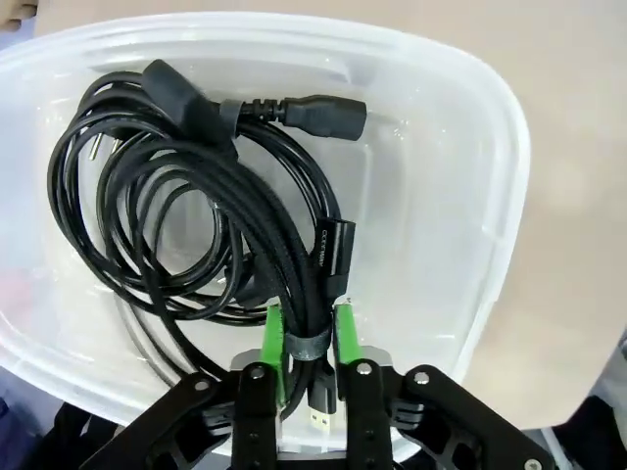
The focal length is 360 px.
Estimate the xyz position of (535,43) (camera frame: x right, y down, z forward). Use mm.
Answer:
(153, -136, 184)

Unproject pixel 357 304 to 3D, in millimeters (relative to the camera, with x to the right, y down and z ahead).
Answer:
(33, 48, 265)

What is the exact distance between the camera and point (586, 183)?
21.6 centimetres

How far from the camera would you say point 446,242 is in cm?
24.4

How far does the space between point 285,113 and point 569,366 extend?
353 millimetres

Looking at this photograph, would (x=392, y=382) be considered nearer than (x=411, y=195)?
Yes

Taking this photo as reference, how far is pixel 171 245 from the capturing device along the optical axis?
252mm

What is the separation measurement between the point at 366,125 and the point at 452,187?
0.237ft

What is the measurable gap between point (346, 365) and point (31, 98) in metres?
0.28

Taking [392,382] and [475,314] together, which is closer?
[392,382]

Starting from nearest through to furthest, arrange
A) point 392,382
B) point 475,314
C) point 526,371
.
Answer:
1. point 392,382
2. point 475,314
3. point 526,371

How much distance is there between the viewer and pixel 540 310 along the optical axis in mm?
258

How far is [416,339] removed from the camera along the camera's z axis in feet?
0.90

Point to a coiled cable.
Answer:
(305, 285)

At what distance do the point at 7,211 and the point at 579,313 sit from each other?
49.3 cm

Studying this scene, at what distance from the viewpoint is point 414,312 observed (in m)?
0.27

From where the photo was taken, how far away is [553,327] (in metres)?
0.26

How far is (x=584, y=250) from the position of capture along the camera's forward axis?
235mm
